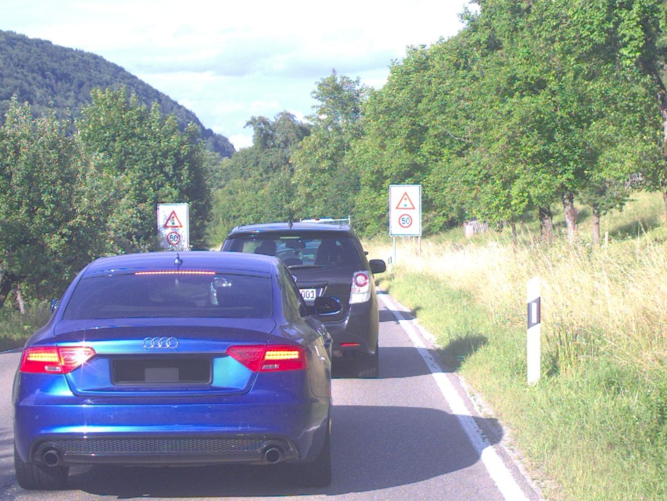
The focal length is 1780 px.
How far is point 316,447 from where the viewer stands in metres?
9.57

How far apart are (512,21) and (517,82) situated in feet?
12.3

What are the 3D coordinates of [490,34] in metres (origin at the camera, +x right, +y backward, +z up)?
(4.32, -48.82, 5.91)

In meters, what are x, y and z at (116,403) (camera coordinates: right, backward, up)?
(-1.15, -9.46, -0.81)

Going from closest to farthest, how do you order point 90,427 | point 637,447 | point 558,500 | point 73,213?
point 90,427 → point 558,500 → point 637,447 → point 73,213

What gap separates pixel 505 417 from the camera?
48.3ft

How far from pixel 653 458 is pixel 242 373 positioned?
2.79 meters

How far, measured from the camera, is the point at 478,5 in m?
48.7

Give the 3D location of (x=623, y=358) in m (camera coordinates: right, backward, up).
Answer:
(2.43, -14.88, -0.90)

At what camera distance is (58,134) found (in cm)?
4894

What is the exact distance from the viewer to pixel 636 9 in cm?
2978

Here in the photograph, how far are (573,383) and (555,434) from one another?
2.92 meters

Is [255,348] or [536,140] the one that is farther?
[536,140]

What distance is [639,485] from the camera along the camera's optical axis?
9.93 metres

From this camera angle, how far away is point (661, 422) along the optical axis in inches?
443

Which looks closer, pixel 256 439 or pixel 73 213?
pixel 256 439

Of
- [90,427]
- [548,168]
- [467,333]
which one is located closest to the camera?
[90,427]

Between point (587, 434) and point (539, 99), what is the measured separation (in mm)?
31891

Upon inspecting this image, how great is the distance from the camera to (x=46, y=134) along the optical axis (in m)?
48.5

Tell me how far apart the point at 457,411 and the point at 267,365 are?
5700 mm

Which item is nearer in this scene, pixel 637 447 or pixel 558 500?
pixel 558 500

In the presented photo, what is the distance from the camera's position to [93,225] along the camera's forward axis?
5055 cm

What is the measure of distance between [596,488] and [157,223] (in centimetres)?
6616
